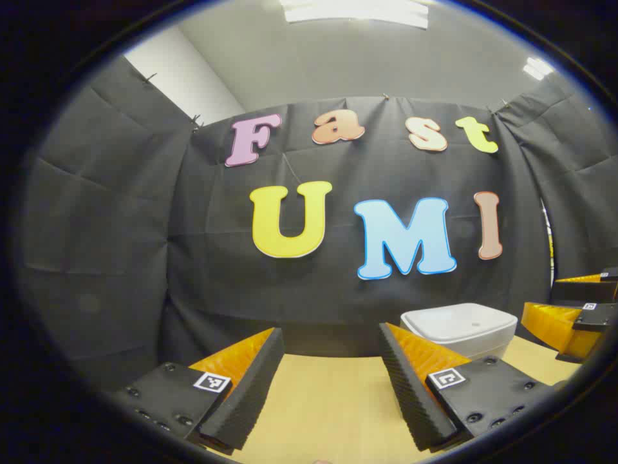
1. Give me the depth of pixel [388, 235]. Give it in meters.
0.756 m.
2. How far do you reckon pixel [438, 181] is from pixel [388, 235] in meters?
0.387 m.
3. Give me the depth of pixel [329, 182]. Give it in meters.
0.852 m.
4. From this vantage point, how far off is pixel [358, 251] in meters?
0.781 m.
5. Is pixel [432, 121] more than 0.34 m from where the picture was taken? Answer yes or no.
Yes.
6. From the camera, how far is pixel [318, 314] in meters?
0.761 m.
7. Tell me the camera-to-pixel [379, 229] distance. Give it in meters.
0.767 m.
